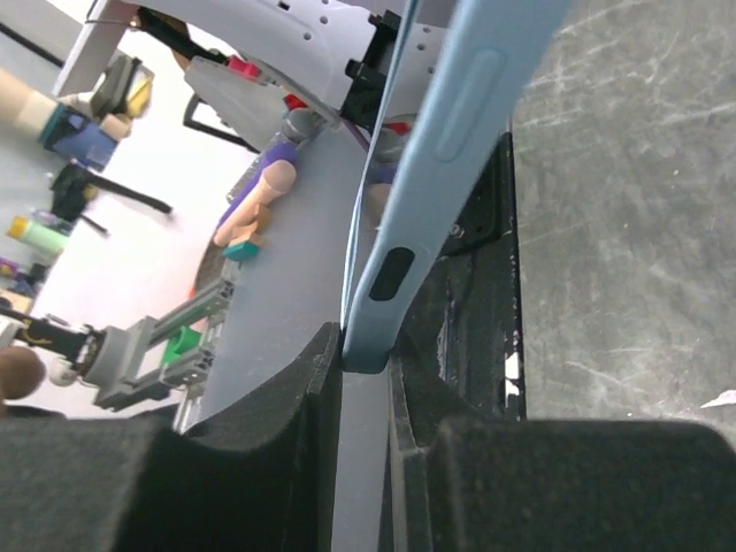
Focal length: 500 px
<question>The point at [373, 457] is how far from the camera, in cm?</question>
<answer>About 39.5 centimetres from the camera.</answer>
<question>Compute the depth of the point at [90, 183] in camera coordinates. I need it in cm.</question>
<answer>It's roughly 245.8 centimetres from the lens.</answer>
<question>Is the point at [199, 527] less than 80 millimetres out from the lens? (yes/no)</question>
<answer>Yes</answer>
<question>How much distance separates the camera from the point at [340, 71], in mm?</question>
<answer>The camera is 368 millimetres from the point at [340, 71].</answer>
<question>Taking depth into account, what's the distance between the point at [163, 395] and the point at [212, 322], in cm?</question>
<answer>Approximately 17.6 centimetres.</answer>
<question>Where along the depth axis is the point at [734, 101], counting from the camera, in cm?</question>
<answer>That's 30.0 centimetres.</answer>
